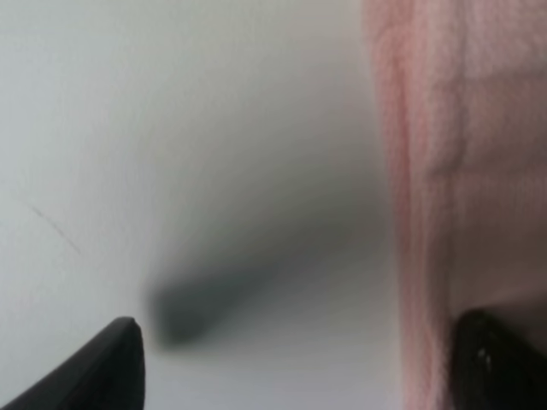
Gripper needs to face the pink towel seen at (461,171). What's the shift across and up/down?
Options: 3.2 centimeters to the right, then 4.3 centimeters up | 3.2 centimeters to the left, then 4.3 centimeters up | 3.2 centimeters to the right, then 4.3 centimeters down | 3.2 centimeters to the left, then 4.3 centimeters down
3.2 centimeters to the right, then 4.3 centimeters up
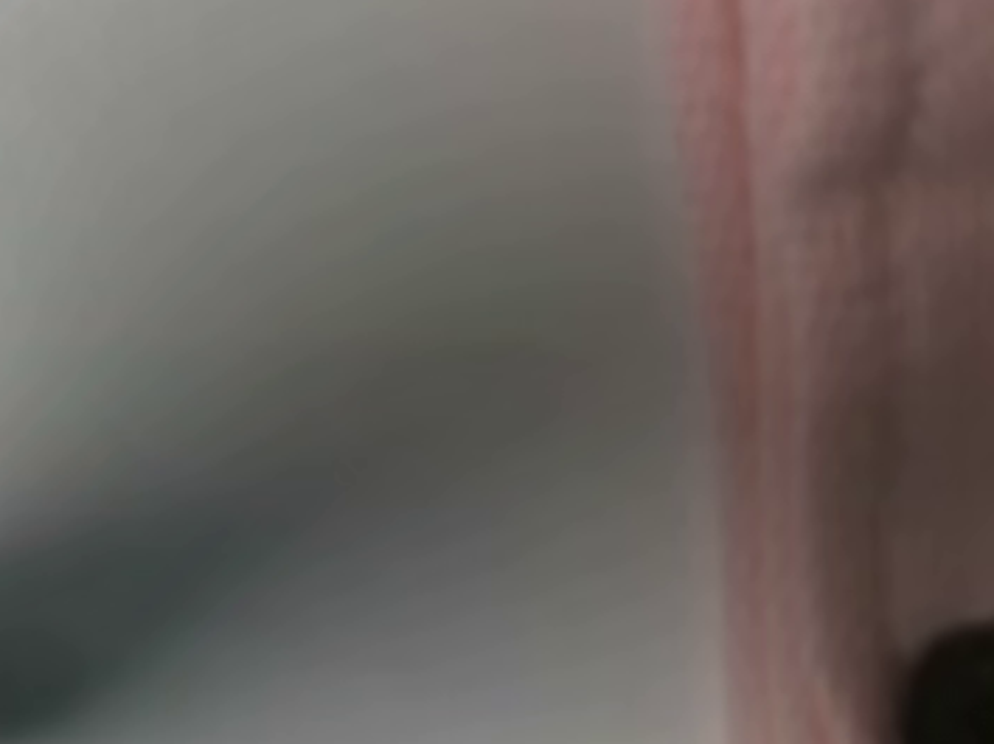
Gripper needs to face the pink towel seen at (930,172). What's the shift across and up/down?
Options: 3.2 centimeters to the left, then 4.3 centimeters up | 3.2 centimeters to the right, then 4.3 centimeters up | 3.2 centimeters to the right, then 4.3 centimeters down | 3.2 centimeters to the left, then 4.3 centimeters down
3.2 centimeters to the right, then 4.3 centimeters up
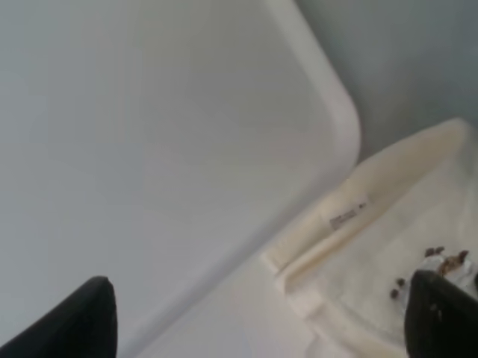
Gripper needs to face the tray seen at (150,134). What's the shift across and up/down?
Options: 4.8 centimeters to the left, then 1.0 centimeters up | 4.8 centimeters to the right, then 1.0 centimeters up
4.8 centimeters to the left, then 1.0 centimeters up
